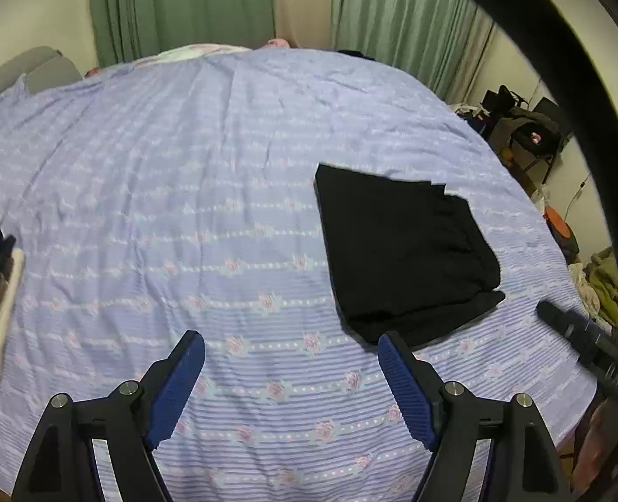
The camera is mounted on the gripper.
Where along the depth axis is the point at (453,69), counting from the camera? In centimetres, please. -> around 175.4 cm
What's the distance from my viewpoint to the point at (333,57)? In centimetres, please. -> around 107.8 cm
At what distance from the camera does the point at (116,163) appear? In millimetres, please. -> around 436 mm
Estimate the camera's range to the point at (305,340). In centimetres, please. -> around 30.8 cm
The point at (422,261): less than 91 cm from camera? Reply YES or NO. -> YES
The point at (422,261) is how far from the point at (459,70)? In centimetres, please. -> around 247.6 cm
